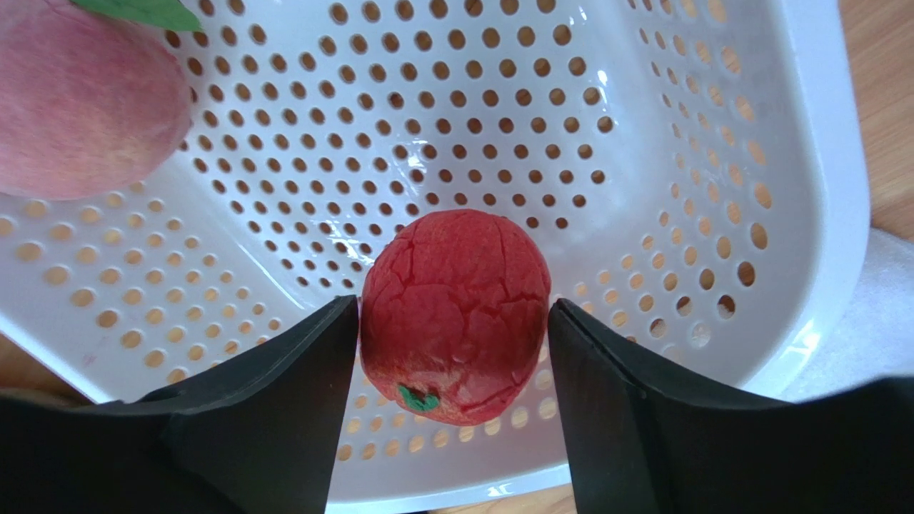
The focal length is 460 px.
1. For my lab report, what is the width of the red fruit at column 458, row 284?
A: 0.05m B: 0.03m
A
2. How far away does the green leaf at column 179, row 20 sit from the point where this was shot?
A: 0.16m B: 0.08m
A
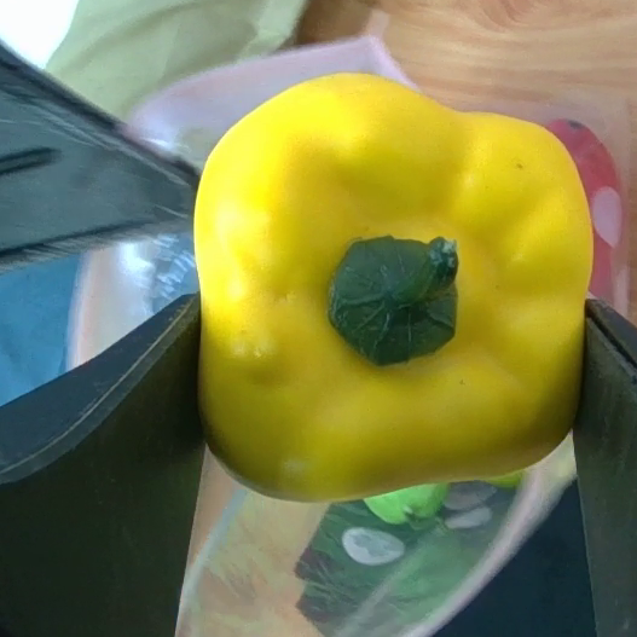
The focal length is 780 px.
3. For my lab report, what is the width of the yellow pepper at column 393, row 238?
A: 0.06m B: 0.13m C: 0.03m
A
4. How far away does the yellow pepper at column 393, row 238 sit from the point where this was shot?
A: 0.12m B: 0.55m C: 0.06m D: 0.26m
A
